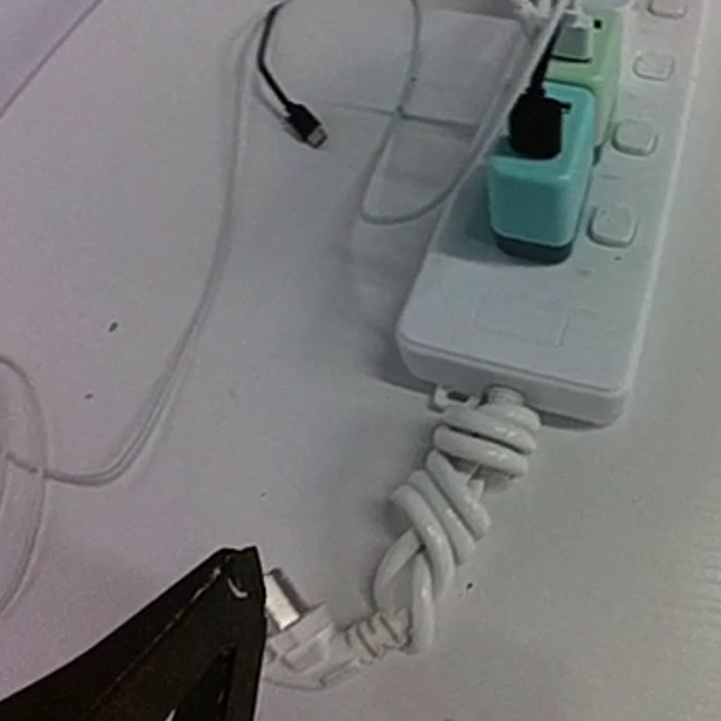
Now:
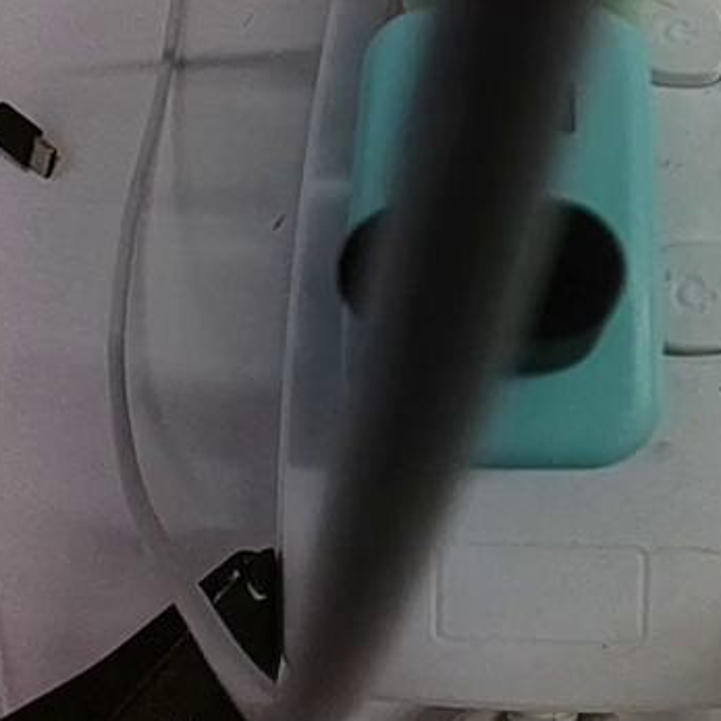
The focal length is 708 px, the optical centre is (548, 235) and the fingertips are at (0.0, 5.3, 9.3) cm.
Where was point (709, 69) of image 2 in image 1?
[643, 147]
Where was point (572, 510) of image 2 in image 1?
[541, 285]
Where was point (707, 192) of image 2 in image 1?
[629, 190]
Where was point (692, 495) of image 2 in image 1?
[594, 292]
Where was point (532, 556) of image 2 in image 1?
[525, 295]
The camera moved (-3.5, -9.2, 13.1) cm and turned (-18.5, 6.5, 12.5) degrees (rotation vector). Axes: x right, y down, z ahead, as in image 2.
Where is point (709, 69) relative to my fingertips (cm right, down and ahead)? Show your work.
In image 1: (643, 147)
Lens distortion: small
Without the rotation = (643, 147) rotated by (18.5, -6.5, -12.5) degrees = (518, -113)
Shift in x = 518 - 709 = -191 px
Pixels from centre = 518 - 548 = -30 px
Depth = (focal length * move right - pixels from centre * move ahead) / shift = (708 * (-3.5) - (-30) * 13.1) / (-191) = (-2478 - (-393)) / (-191) = -2085 / (-191) = 10.9 cm
Right of the camera = (x - centre x) * depth / focal length = (709 - 548) * 10.9 / 708 = 2.5 cm
Down from the camera = (y - centre y) * depth / focal length = (69 - 235) * 10.9 / 708 = -2.6 cm
Offset = (right, down, depth) - fingertips = (2.5, -2.6, 10.9) - (0.0, 5.3, 9.3) = (2.5, -7.9, 1.6) cm
Between the fingers? no
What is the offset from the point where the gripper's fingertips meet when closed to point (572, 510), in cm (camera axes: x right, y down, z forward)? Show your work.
In image 1: (541, 285)
Lens distortion: noticeable, but triangulation still works here
Without the rotation = (541, 285) rotated by (18.5, -6.5, -12.5) degrees = (445, 63)
Shift in y = 63 - 510 = -447 px
Pixels from centre = 63 - 235 = -172 px
Depth = (focal length * move down - pixels from centre * move ahead) / shift = (708 * (-9.2) - (-172) * 13.1) / (-447) = (-6513.6 - (-2253.2)) / (-447) = -4260.4 / (-447) = 9.5 cm
Right of the camera: about 0.3 cm
Down from the camera: about 3.9 cm
Offset = (right, down, depth) - fingertips = (0.3, 3.9, 9.5) - (0.0, 5.3, 9.3) = (0.3, -1.4, 0.2) cm
Between the fingers? maybe
